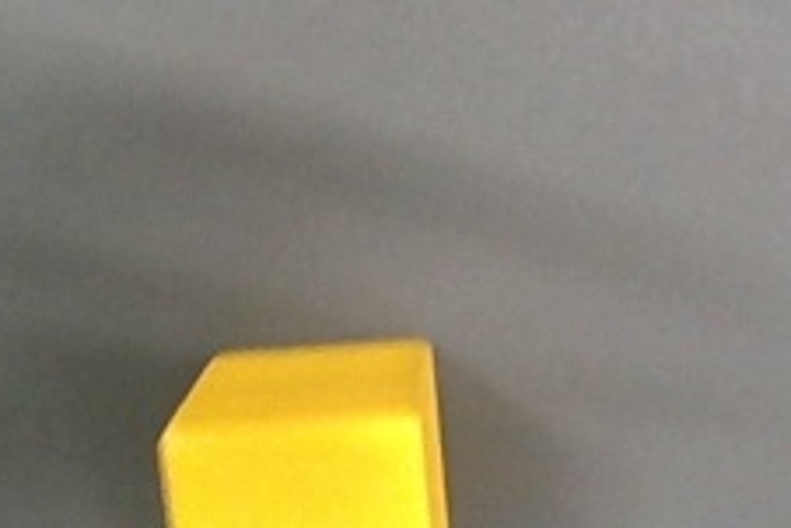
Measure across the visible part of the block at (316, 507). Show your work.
Actual size ≈ 5.2 cm
Edge pixels: (168, 518), (444, 499)
Apparent size = √((444 - 168)² + (518 - 499)²) = 277 px
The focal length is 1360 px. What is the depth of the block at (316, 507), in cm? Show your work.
Depth = focal length · actual size / apparent size = 1360 · 5.2 / 277 = 25.5 cm
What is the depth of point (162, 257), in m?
0.301
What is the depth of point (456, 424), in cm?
30.8
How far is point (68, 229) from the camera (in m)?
0.300
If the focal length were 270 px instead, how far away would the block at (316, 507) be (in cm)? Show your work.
Depth = focal length · actual size / apparent size = 270 · 5.2 / 277 = 5.1 cm
